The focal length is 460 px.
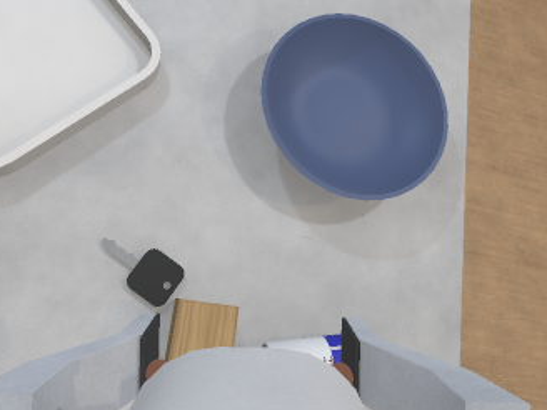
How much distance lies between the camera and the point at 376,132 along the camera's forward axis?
0.982 ft

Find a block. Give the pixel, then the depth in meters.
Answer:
(200, 327), 0.222 meters

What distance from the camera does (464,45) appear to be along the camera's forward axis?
34.0 centimetres

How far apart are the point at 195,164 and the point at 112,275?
0.251ft

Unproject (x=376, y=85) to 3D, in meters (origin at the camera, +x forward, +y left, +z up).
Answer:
(0.306, -0.069, 0.081)

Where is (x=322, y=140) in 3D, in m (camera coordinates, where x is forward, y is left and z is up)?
(0.288, -0.031, 0.041)

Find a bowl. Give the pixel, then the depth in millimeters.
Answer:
(354, 107), 299 millimeters

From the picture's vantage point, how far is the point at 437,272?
11.65 inches

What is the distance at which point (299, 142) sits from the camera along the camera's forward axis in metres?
0.281

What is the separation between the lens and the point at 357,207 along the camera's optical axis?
290 mm

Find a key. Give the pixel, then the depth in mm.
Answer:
(149,274), 245 mm

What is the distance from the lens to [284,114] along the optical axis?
0.279 meters

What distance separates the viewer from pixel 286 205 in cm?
27.7

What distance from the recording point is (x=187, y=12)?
28.4cm

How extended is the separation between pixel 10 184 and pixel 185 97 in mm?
108

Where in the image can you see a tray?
(5, 44)
